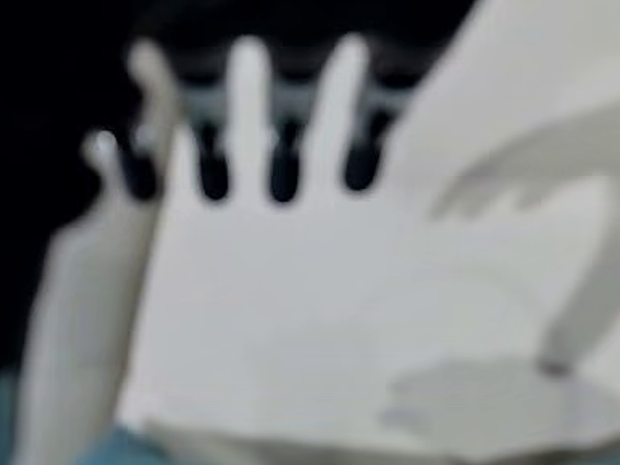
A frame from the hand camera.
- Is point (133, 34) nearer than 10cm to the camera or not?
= yes
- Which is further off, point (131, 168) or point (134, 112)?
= point (131, 168)
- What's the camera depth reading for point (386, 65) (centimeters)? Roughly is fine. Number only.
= 9
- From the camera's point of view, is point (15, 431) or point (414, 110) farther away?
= point (414, 110)
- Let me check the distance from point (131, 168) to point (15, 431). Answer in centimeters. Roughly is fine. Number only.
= 10
